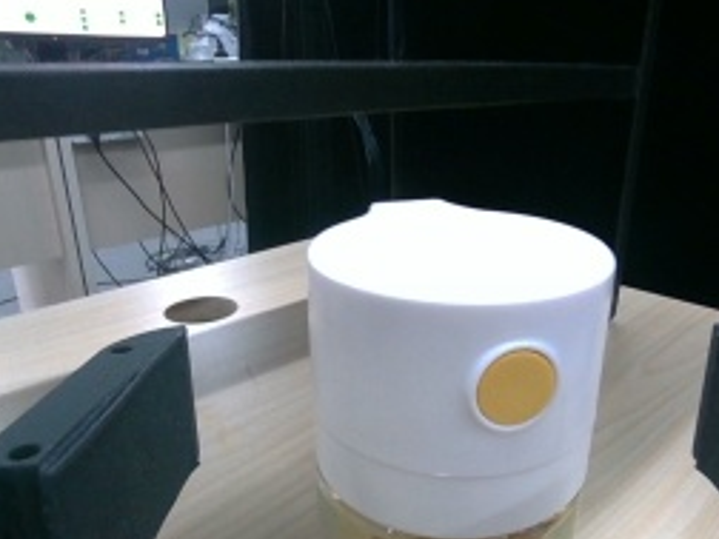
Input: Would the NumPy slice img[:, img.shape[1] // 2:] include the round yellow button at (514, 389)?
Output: Yes.
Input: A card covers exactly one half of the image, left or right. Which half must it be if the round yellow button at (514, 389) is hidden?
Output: Right.
